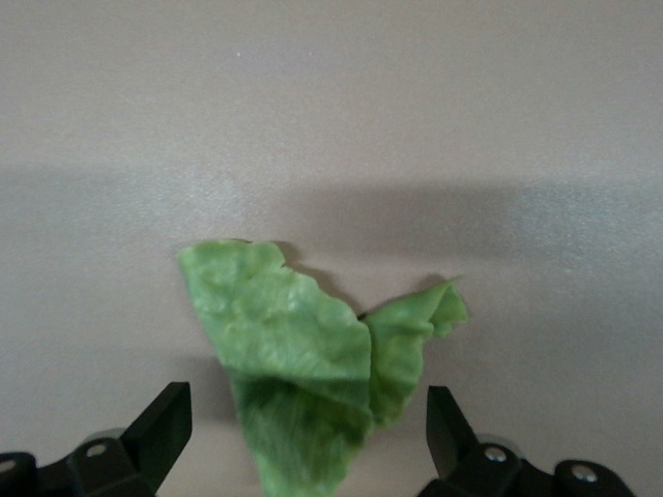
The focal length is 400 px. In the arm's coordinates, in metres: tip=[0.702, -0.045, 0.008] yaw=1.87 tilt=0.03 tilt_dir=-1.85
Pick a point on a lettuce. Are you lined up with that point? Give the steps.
Lettuce: pixel (318, 375)
Spot straight below the gripper: (309, 404)
Error right in the image ≈ 0.003 m
Error up in the image ≈ 0.015 m
Image right, in the arm's axes = (cos(yaw), sin(yaw)) = (cos(1.87), sin(1.87)) = (-0.295, 0.956)
Image up, in the arm's axes = (-sin(yaw), cos(yaw)) = (-0.956, -0.295)
Move = error right * image right + error up * image up = 0.003 * (-0.295, 0.956) + 0.015 * (-0.956, -0.295) = (-0.015, -0.002) m
New position = tip + move = (0.702, -0.045) + (-0.015, -0.002) = (0.687, -0.047) m
Distance to move = sqrt((-0.015)^2 + (-0.002)^2) = 0.015 m
Lined up (within 0.02 m)? 0.015 < 0.02, so yes
